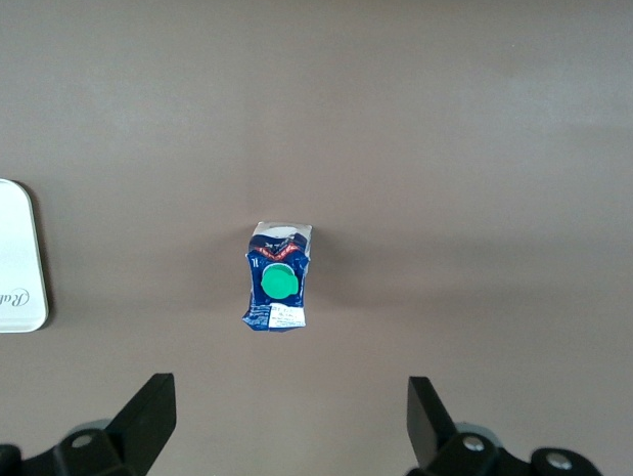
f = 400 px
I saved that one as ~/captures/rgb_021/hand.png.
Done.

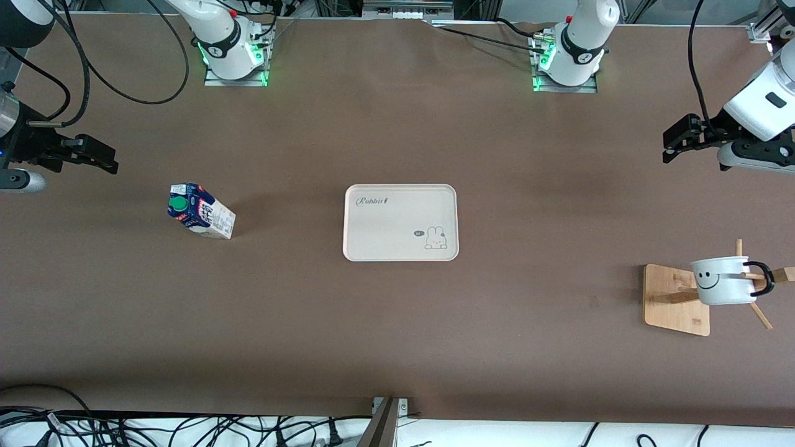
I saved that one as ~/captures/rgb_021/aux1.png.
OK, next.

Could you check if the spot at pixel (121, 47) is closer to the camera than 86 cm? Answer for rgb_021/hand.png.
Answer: Yes.
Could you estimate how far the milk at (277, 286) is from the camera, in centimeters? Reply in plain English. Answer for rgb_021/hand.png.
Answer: About 37.4 cm.
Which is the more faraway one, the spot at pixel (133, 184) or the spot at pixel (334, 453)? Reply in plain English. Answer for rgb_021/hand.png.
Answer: The spot at pixel (334, 453) is the more distant one.
